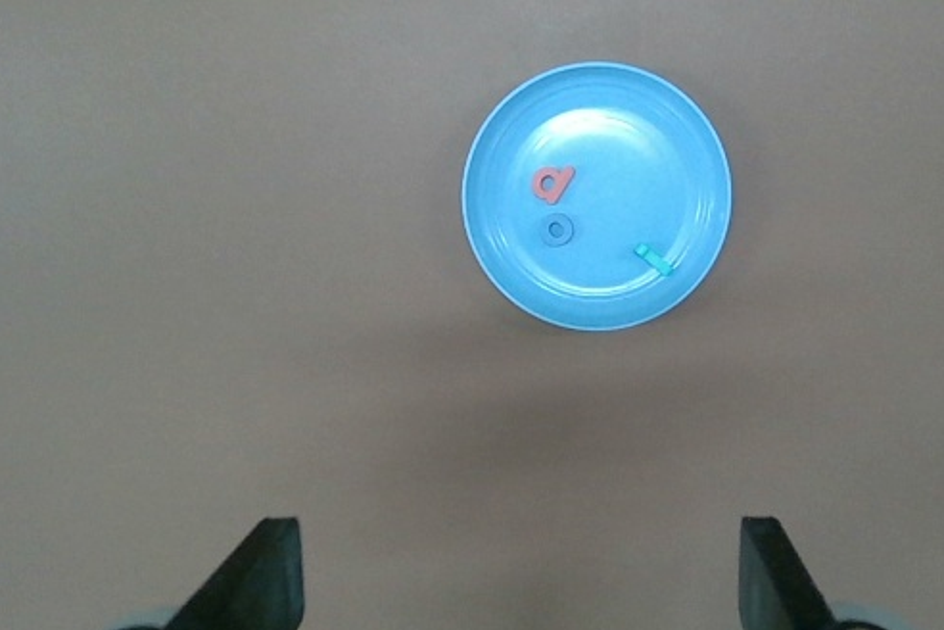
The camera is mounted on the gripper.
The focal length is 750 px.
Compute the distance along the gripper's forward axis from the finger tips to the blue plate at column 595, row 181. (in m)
0.41 m
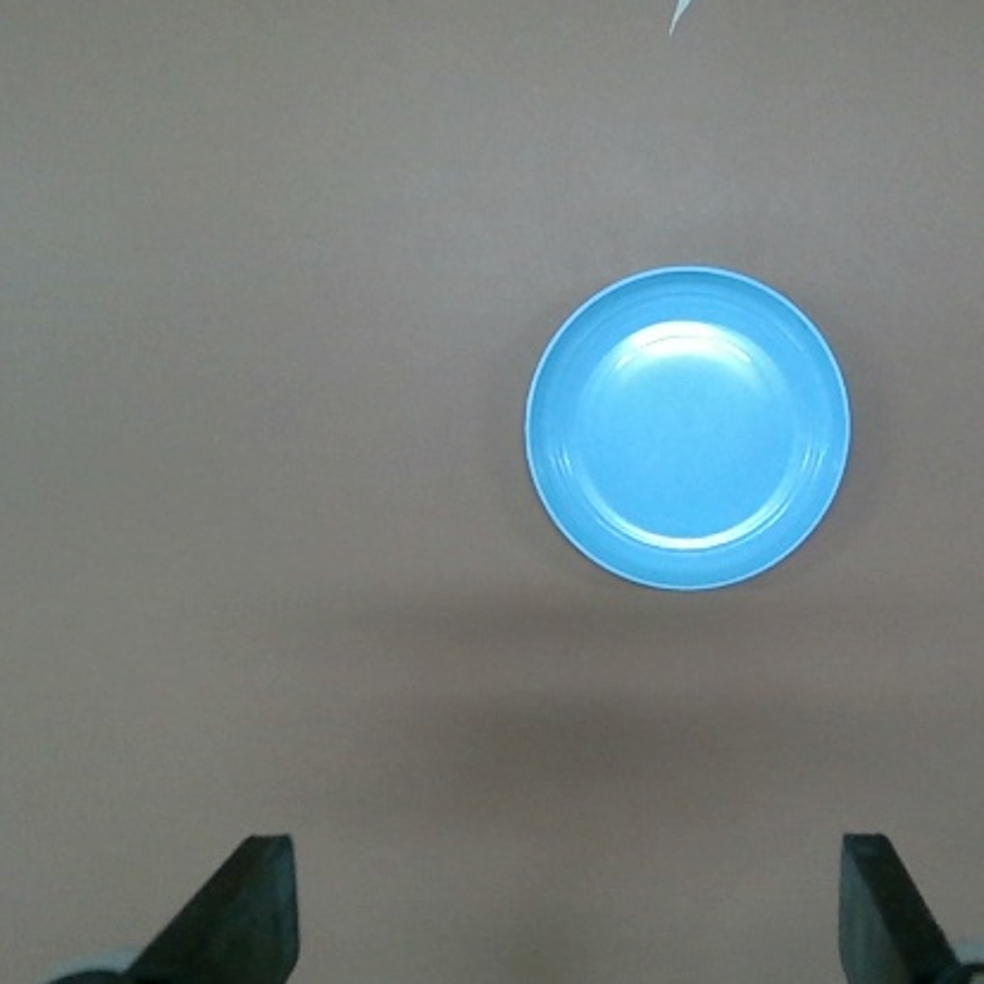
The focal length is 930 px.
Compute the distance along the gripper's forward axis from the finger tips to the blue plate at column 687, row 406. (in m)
0.42 m
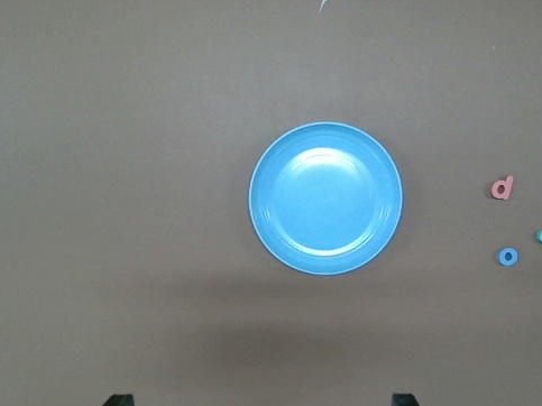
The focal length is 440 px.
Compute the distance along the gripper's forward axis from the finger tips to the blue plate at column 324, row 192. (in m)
0.42 m
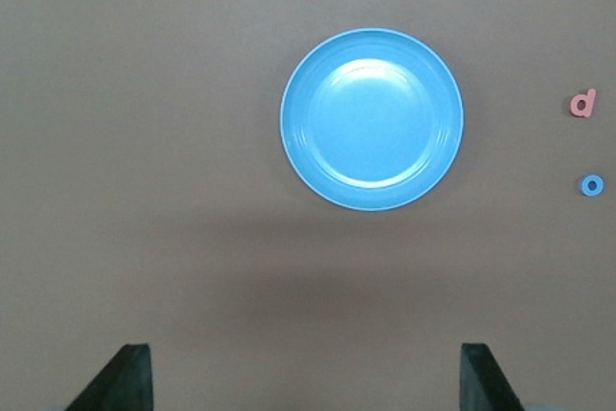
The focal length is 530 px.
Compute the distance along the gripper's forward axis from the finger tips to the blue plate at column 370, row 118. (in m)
0.43 m
